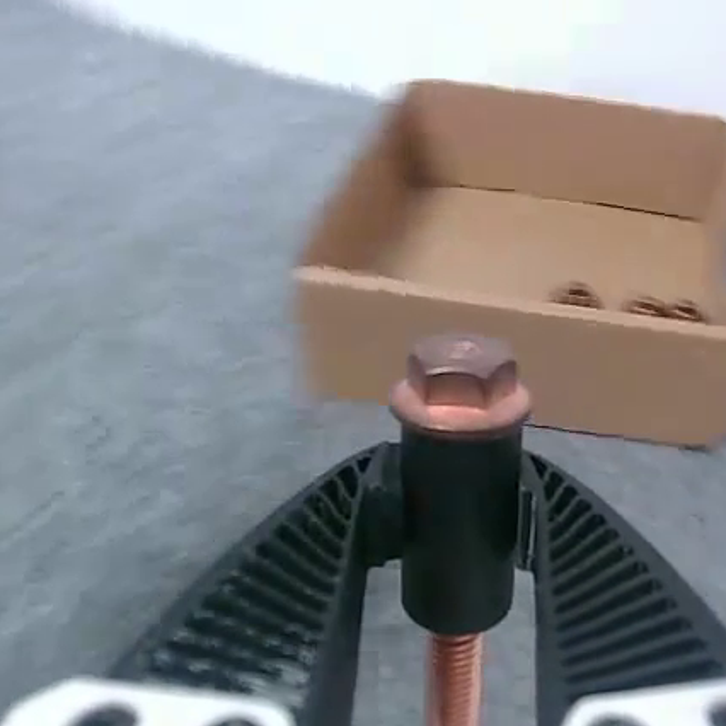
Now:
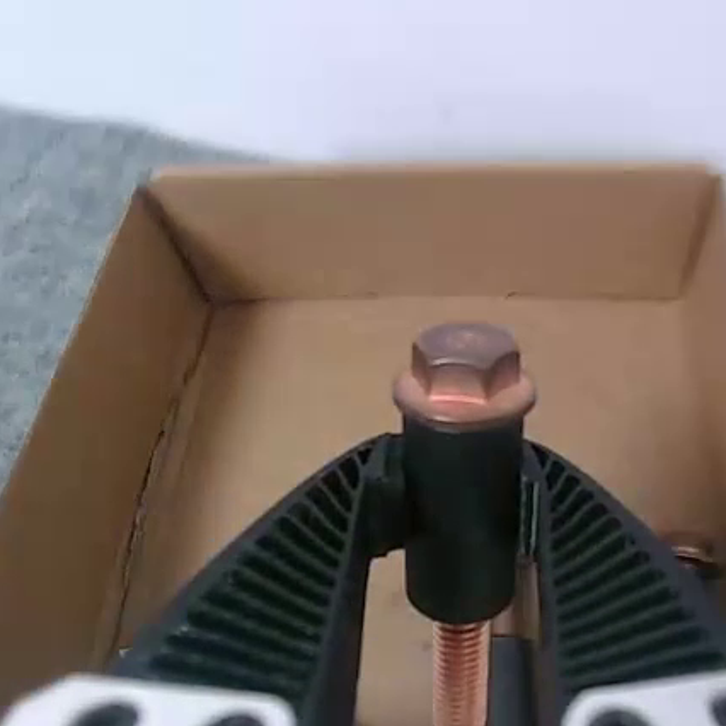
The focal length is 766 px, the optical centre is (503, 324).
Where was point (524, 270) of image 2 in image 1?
[605, 187]
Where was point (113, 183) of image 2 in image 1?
[340, 124]
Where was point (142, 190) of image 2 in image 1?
[394, 93]
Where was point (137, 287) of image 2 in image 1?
[386, 139]
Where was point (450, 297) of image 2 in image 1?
[554, 204]
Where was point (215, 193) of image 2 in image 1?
[432, 105]
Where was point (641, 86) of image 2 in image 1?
[692, 85]
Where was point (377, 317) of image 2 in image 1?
[507, 207]
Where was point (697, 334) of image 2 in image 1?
[711, 237]
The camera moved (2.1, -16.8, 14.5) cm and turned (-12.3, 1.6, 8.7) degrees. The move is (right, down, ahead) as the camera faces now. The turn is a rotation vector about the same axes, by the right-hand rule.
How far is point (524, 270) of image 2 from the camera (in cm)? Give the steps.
Match in image 1: (605, 187)
Lens distortion: small
Without the rotation = (605, 187) rotated by (12.3, -1.6, -8.7) degrees = (553, -5)
Shift in y = -5 − 270 = -275 px
Pixels from centre = -5 − 324 = -329 px
Depth = (focal length × move down − pixels from centre × move ahead) ÷ shift = (766 × (-16.8) − (-329) × 14.5) ÷ (-275) = (-12868.8 − (-4770.5)) ÷ (-275) = -8098.3 ÷ (-275) = 29.4 cm
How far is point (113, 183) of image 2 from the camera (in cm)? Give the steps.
Match in image 1: (340, 124)
Lens distortion: small
Without the rotation = (340, 124) rotated by (12.3, -1.6, -8.7) degrees = (259, -34)
Shift in y = -34 − 183 = -217 px
Pixels from centre = -34 − 324 = -358 px
Depth = (focal length × move down − pixels from centre × move ahead) ÷ shift = (766 × (-16.8) − (-358) × 14.5) ÷ (-217) = (-12868.8 − (-5191)) ÷ (-217) = -7677.8 ÷ (-217) = 35.4 cm
